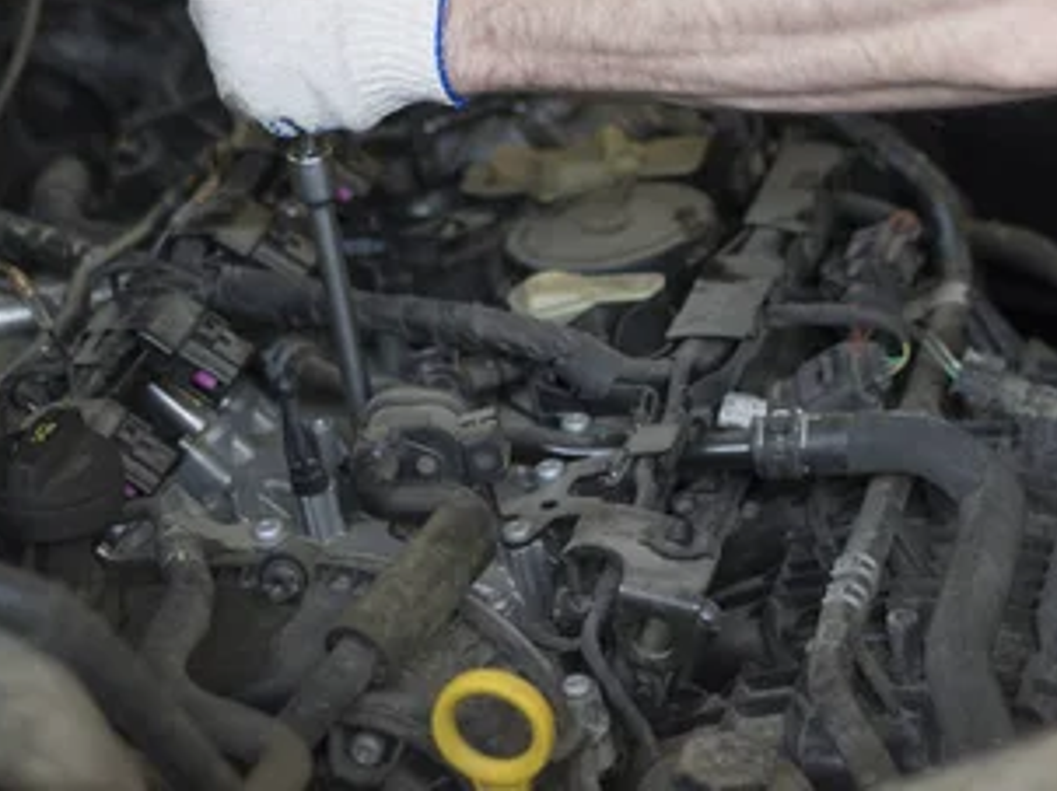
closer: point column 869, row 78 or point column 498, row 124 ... Point column 869, row 78.
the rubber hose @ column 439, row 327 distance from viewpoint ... 1.4 meters.
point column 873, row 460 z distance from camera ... 1.4 meters.
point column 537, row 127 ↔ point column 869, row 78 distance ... 0.3 meters.
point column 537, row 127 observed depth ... 1.6 meters.
